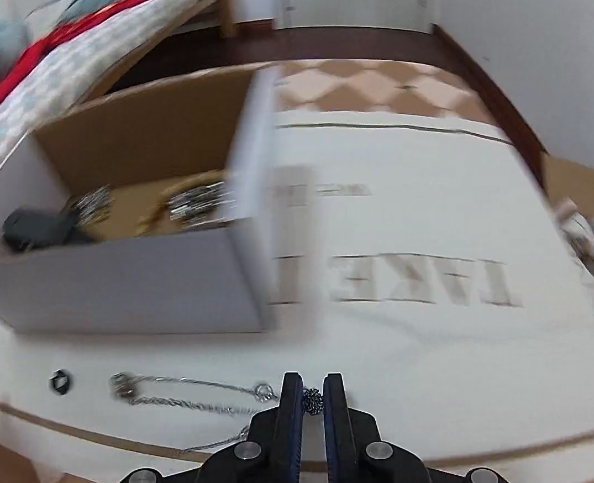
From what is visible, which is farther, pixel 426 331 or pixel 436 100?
pixel 436 100

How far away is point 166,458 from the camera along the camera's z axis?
0.378ft

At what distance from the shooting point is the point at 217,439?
4.74 inches

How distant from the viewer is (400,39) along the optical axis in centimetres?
164.2

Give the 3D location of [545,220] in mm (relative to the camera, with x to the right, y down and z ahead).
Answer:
(163, -21, 183)

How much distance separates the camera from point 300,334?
148mm

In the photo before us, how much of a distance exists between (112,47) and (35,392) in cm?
82.5

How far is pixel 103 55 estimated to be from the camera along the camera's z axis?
0.617m

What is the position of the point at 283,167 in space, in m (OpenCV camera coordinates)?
(-0.009, -0.049, 0.221)

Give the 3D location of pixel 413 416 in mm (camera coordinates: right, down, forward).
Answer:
(48, 70, 120)

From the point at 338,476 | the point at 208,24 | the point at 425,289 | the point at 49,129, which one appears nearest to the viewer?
the point at 338,476

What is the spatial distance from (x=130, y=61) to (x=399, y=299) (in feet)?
3.112

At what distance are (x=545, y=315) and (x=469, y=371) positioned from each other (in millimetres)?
59

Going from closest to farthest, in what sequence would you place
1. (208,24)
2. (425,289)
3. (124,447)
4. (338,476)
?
(338,476) < (124,447) < (425,289) < (208,24)

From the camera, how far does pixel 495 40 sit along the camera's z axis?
1049 millimetres

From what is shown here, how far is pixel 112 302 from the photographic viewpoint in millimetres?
126

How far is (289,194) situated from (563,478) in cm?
21.4

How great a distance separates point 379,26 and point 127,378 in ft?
7.359

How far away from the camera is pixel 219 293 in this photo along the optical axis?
12.2 cm

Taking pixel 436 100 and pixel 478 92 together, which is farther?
pixel 478 92

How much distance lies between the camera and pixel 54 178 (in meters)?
0.213

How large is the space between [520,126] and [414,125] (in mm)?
1043

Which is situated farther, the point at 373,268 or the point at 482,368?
the point at 373,268
